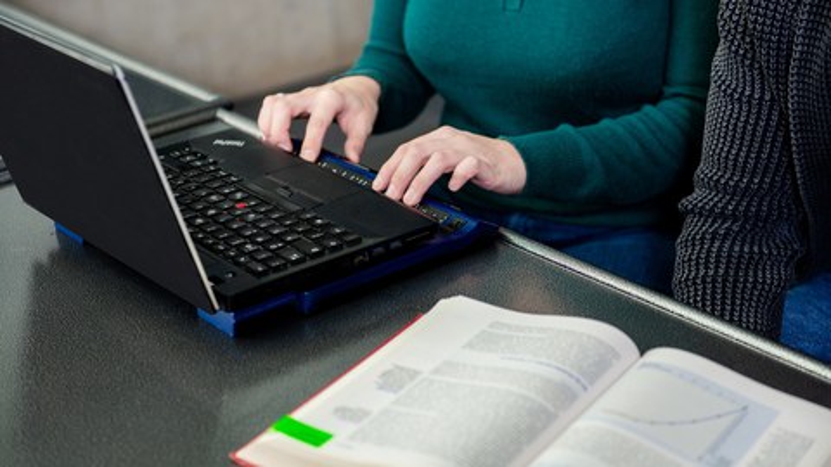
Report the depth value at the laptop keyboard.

Approximately 1.82 meters.

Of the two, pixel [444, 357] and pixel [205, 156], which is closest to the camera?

Pixel [444, 357].

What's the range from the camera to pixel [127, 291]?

Approximately 1.80 meters.

